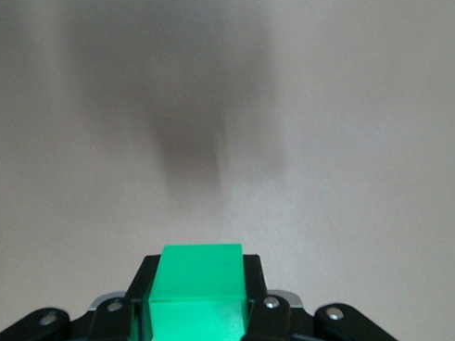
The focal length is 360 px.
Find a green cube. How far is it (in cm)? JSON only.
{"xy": [199, 304], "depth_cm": 12.2}
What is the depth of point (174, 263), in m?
0.144
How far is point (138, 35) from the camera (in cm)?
24.3
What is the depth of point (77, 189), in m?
0.253
